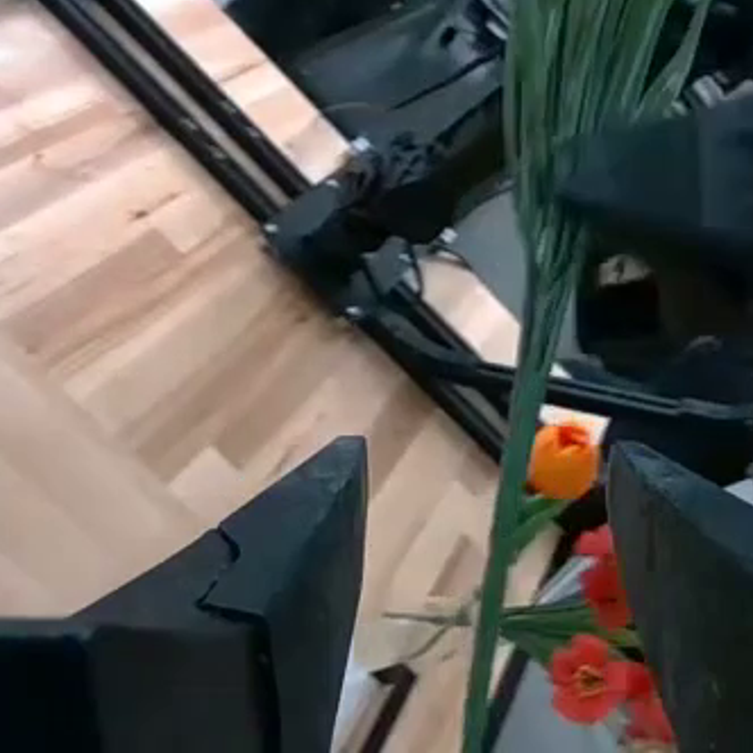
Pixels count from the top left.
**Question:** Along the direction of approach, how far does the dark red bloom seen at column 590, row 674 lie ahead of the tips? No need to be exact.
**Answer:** 16 cm

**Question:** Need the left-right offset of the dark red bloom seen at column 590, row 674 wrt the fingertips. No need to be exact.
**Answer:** right 6 cm

